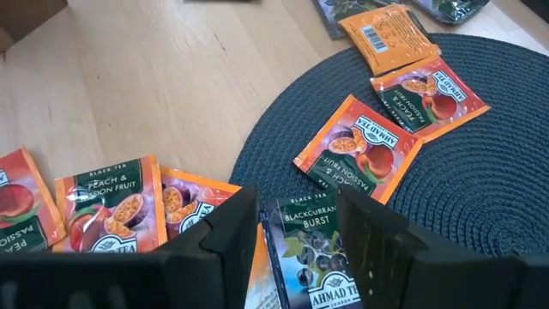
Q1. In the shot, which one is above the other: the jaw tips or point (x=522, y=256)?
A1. the jaw tips

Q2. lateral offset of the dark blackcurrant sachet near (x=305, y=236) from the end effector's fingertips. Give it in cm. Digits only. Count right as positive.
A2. +0.8

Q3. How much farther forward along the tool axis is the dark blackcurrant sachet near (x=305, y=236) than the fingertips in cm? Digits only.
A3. 4.1

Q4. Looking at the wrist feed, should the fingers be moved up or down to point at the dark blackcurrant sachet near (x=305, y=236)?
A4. down

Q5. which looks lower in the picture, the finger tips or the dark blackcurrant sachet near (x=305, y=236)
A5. the dark blackcurrant sachet near (x=305, y=236)

